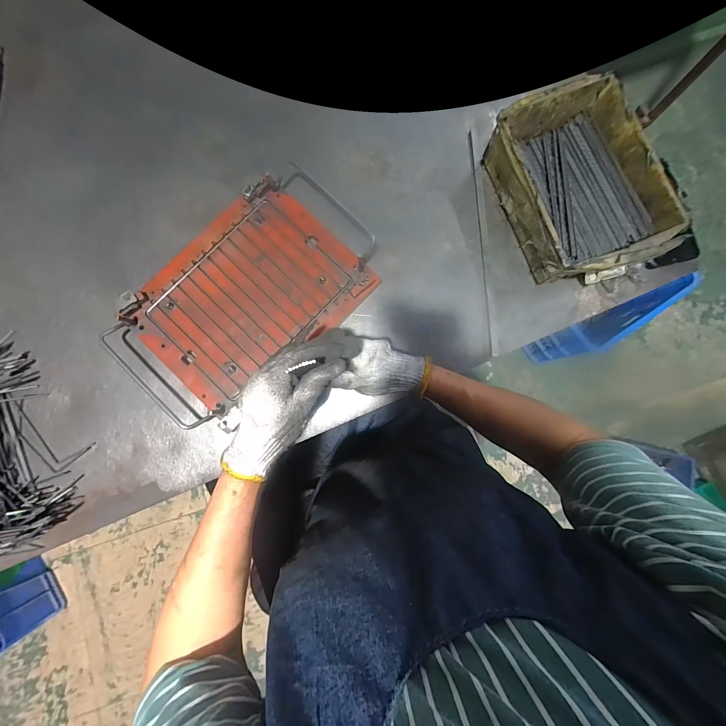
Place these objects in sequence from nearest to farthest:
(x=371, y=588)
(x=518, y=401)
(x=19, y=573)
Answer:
(x=371, y=588) → (x=518, y=401) → (x=19, y=573)

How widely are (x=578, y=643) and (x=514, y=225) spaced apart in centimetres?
47.9

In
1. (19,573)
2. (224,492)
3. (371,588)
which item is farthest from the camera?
(19,573)

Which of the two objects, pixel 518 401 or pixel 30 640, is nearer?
pixel 518 401

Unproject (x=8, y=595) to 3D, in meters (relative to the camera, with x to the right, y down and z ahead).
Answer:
(-1.084, 0.710, 0.949)

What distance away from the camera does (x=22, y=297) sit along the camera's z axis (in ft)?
1.502

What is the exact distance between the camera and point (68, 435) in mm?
439

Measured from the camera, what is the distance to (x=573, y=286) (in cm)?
46.3

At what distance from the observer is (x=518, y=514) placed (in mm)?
249

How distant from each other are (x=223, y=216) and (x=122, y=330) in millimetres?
223

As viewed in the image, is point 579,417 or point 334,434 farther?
point 579,417

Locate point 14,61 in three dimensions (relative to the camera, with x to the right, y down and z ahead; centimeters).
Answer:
(-56.6, -49.0, 50.4)

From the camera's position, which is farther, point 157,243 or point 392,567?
point 157,243

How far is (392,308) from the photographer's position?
1.521 ft

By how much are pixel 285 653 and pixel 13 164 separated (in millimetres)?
743

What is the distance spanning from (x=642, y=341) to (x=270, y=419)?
4.720 feet

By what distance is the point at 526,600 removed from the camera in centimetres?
18.6

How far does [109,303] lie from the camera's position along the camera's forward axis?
45.8 cm

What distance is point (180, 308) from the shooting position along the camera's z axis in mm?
449

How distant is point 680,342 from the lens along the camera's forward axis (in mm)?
1164

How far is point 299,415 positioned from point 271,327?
19.5 centimetres

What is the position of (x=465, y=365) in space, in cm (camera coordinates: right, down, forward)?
(15.2, 0.4, 46.1)

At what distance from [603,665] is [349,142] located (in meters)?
0.615
